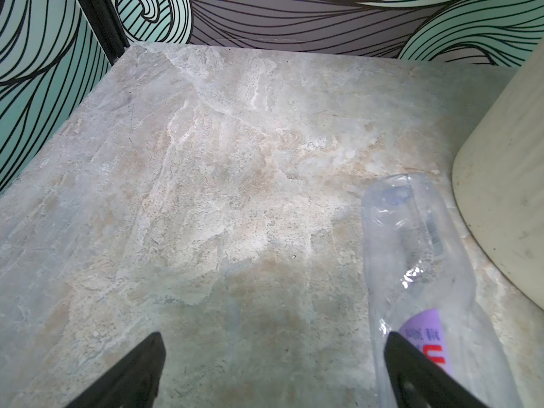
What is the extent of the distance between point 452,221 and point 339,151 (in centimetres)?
11.3

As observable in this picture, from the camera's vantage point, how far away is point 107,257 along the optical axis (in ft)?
0.559

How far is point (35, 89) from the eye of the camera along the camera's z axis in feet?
0.901

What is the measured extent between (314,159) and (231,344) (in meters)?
0.164

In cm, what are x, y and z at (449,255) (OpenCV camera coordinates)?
(13.7, 3.7, 17.3)

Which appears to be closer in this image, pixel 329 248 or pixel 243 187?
pixel 329 248

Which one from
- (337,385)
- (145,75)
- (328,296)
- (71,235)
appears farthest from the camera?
(145,75)

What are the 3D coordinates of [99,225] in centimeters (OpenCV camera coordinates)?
(-13.9, 1.6, 18.5)

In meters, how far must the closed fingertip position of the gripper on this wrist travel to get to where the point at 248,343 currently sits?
0.057

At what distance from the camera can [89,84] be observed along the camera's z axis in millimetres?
348

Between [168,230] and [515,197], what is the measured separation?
0.806 feet

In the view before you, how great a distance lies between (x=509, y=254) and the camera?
157 millimetres

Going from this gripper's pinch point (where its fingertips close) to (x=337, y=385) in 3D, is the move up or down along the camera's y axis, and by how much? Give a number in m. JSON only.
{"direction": "down", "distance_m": 0.045}

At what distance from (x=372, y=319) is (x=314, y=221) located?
7.7 cm

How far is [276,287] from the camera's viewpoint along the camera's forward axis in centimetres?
16.0

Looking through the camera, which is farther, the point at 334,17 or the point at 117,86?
the point at 334,17

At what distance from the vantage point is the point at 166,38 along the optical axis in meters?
0.375

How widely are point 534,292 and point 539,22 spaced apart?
390 mm

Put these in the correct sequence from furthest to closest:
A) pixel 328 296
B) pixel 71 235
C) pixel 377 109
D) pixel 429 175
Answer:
1. pixel 377 109
2. pixel 429 175
3. pixel 71 235
4. pixel 328 296

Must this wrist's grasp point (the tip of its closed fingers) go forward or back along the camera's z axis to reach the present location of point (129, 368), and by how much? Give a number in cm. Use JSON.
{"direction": "back", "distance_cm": 2.2}

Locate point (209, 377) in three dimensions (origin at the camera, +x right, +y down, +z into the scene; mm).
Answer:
(-36, 94, 131)

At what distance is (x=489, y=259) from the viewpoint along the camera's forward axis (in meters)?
0.171

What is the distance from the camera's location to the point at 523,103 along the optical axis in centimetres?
14.5

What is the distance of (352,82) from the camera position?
0.994 feet

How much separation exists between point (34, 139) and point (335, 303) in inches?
14.65

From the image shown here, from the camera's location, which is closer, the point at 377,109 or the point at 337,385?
the point at 337,385

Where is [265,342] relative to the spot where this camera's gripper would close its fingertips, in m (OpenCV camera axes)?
(-0.004, 0.028, 0.048)
